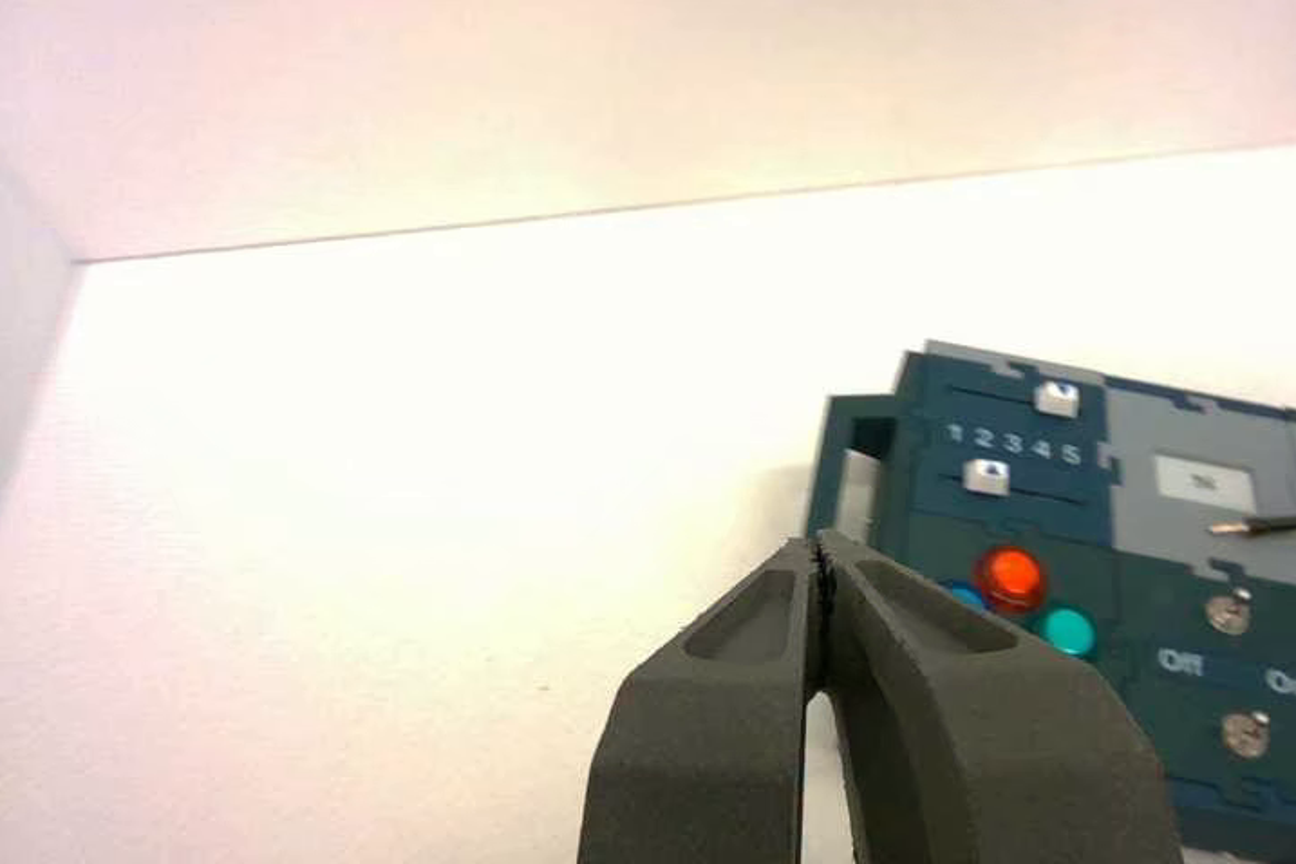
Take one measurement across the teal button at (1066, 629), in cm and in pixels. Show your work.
True size ~ 2.4 cm
Endpoints: (1043, 618), (1095, 644)
Size in pixels = sqrt((1095 - 1043)**2 + (644 - 618)**2) = 58 px
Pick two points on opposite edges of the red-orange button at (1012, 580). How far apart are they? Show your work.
True size ~ 3.0 cm
Endpoints: (976, 580), (1043, 580)
Size in pixels = 1043 - 976 = 67 px
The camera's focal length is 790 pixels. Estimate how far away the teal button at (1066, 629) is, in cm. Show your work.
Distance from the camera = focal length * true size / size in pixels = 790 * 2.4 / 58 = 32.7 cm
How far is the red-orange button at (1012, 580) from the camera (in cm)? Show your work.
Distance from the camera = focal length * true size / size in pixels = 790 * 3.0 / 67 = 35.4 cm
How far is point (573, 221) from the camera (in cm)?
58.8
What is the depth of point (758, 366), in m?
0.526
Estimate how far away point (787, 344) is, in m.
0.538
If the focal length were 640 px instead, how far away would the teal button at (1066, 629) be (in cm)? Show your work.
Distance from the camera = focal length * true size / size in pixels = 640 * 2.4 / 58 = 26.5 cm
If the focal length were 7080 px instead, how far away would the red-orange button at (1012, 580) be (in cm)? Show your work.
Distance from the camera = focal length * true size / size in pixels = 7080 * 3.0 / 67 = 317.0 cm
